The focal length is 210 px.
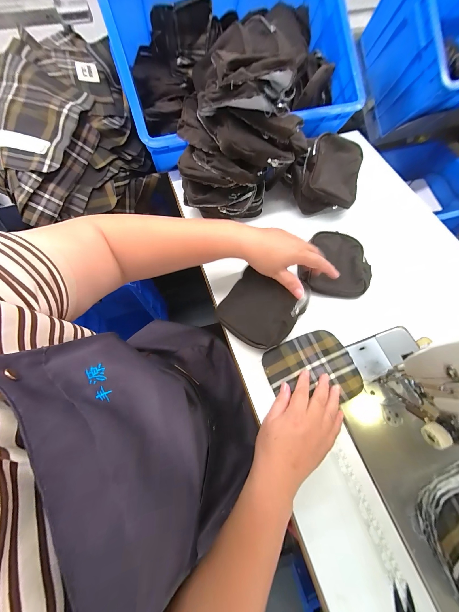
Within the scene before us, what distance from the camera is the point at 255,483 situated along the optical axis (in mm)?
250

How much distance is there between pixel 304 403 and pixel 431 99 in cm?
87.3

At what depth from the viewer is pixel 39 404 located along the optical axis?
0.502 ft

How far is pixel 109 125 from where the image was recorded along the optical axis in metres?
0.444

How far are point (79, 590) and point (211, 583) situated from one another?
0.193 m

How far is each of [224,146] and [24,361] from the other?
381 mm

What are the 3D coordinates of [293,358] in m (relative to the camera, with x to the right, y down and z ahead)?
(0.106, 0.086, 0.342)

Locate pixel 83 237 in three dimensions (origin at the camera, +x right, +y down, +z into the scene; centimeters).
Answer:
(-17.8, -8.4, 25.4)

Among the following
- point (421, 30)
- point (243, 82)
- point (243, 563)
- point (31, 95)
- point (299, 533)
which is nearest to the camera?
point (243, 563)

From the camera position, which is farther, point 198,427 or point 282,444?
point 198,427

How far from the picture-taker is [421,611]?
0.237 meters

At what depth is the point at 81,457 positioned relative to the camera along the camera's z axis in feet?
0.503

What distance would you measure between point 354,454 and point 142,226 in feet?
1.437

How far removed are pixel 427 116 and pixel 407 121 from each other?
0.191 ft

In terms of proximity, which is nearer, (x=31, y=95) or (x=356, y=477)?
(x=356, y=477)

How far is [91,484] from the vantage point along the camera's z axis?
0.493 ft

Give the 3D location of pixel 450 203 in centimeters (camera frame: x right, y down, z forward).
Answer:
(86.2, -39.9, 81.1)

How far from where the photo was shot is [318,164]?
417 millimetres

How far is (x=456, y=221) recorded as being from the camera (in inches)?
28.28

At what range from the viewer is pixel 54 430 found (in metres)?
0.148

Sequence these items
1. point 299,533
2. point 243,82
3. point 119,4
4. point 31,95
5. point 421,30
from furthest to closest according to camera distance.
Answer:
point 421,30 → point 119,4 → point 31,95 → point 243,82 → point 299,533

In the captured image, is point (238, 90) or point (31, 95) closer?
point (238, 90)
